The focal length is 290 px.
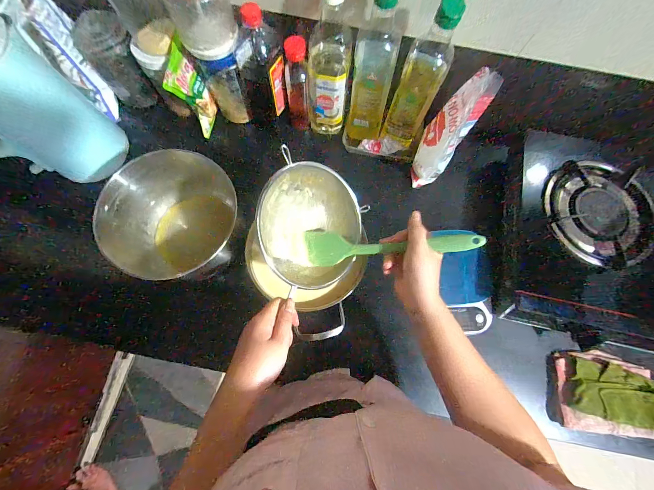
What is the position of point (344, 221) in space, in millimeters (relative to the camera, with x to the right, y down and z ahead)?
(28, -39, 467)

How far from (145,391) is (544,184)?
164.4cm

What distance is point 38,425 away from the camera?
79.7 centimetres

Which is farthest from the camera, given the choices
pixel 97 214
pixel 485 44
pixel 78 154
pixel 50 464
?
pixel 50 464

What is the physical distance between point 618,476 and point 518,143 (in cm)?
57.5

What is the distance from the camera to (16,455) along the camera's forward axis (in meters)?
0.74

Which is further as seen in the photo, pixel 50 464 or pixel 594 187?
pixel 50 464

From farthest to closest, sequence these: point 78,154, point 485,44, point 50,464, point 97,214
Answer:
1. point 50,464
2. point 78,154
3. point 485,44
4. point 97,214

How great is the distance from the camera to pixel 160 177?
21.48 inches

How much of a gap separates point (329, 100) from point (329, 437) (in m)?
0.54

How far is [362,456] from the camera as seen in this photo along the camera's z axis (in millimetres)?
232

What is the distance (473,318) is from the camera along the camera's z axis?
0.55m

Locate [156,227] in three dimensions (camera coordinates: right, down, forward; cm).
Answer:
(-34.8, -3.5, 58.3)

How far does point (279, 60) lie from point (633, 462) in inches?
33.77

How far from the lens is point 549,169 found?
53.4 cm

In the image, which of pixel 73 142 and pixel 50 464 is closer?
pixel 73 142

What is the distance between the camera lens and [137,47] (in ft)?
1.70

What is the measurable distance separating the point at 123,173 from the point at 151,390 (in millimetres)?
1238

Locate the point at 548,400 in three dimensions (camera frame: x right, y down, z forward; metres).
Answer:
(0.409, 0.288, 0.529)

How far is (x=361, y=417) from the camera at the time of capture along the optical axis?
284 mm

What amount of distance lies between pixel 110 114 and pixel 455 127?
73.3cm

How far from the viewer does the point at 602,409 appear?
0.50 meters

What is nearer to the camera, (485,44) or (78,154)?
(485,44)
